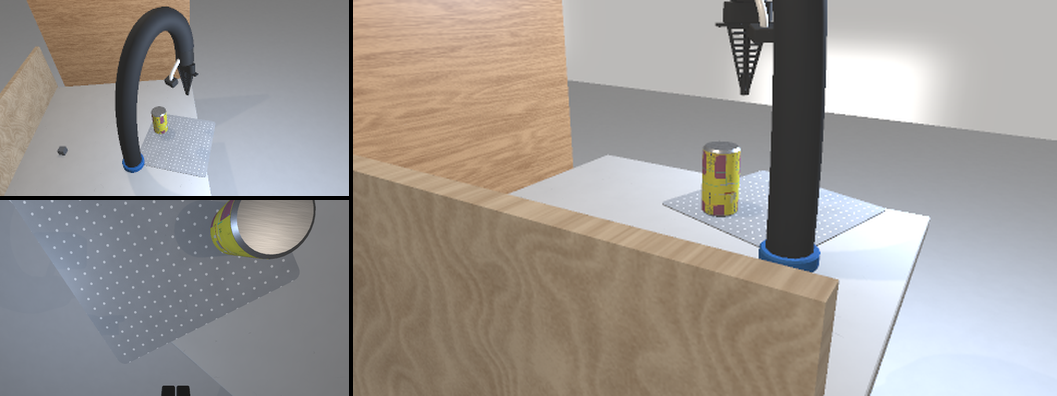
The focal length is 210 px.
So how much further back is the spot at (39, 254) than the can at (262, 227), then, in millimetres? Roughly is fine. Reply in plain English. Something like 877 millimetres.
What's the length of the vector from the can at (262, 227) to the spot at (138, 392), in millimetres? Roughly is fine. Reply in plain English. About 1248 millimetres, straight-line.
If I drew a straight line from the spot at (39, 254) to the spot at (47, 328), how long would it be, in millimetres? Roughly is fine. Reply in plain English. ~402 millimetres
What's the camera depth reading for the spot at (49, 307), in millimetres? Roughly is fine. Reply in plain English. Looks like 1103 millimetres.
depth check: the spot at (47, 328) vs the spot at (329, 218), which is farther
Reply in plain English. The spot at (47, 328), I'd say.
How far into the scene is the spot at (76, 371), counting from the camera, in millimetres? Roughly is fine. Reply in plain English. Maybe 1189 millimetres.
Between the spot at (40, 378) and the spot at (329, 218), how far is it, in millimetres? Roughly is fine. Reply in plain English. About 1480 millimetres.
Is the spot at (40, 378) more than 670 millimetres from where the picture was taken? yes
